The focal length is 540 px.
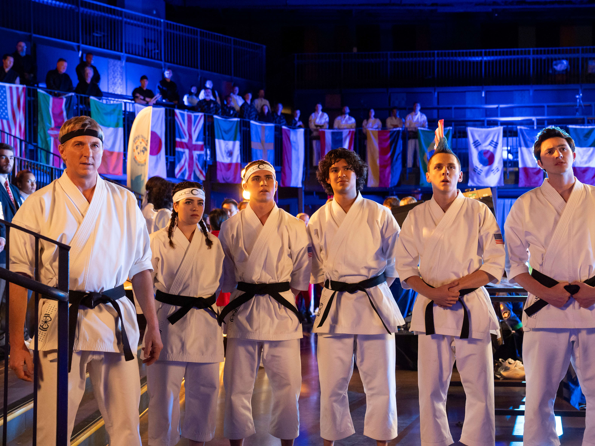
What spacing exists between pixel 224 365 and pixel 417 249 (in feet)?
4.31

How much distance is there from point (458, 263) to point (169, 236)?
5.28 ft

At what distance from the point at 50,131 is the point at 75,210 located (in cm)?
705

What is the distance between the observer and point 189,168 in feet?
34.3

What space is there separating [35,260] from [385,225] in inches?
72.1

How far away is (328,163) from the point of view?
3.26 metres

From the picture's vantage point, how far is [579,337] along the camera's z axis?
2551 millimetres

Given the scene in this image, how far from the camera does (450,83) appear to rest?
1465cm

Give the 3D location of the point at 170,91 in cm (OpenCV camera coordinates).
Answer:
(-266, -274, 1129)

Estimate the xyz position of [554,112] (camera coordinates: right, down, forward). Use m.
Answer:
(6.86, -2.94, 14.23)

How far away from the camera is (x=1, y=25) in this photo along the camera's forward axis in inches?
438

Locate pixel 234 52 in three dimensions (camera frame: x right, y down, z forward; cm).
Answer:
(-171, -462, 1460)

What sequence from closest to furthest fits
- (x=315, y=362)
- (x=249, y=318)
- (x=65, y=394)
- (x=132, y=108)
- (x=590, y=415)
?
(x=65, y=394) < (x=590, y=415) < (x=249, y=318) < (x=315, y=362) < (x=132, y=108)

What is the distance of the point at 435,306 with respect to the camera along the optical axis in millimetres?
2811

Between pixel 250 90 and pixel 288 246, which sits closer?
pixel 288 246

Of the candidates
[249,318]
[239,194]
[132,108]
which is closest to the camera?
[249,318]

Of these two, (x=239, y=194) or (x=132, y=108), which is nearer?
(x=132, y=108)

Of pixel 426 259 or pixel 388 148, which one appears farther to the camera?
pixel 388 148

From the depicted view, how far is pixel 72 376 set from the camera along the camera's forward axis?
2154mm

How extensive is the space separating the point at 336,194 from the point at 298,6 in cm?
1337

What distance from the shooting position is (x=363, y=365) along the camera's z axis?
3.00 metres

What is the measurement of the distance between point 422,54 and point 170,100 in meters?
7.51

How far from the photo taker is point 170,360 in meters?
2.92
